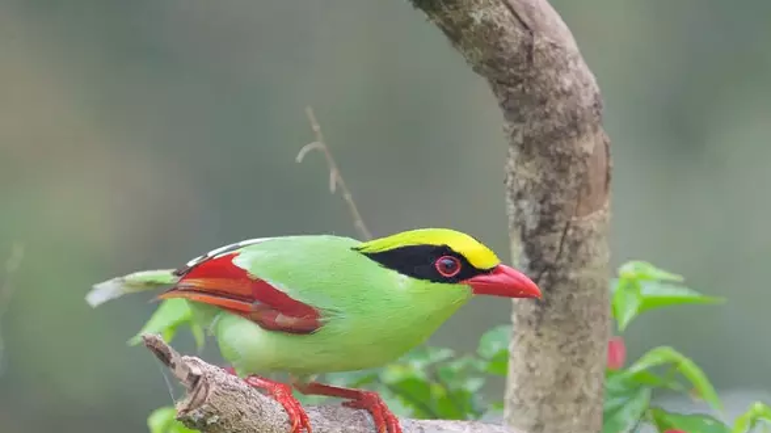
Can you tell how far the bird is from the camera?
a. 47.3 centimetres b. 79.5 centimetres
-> b
